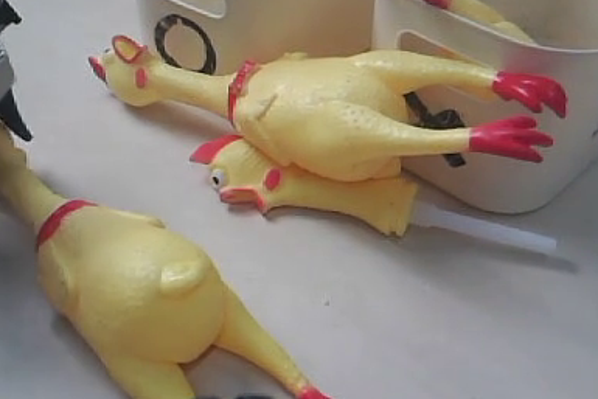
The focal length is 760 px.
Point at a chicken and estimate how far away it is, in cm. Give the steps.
Location: (148, 300)
Endpoints: (96, 352), (202, 250)
Span in pixels = √((202 - 96)² + (352 - 250)²) = 147 px
True span ≈ 8.7 cm
Distance = focal length × true span / span in pixels = 760 × 8.7 / 147 = 45.0 cm
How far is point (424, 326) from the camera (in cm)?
48.1
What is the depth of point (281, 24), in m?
0.549
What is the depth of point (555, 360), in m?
0.462
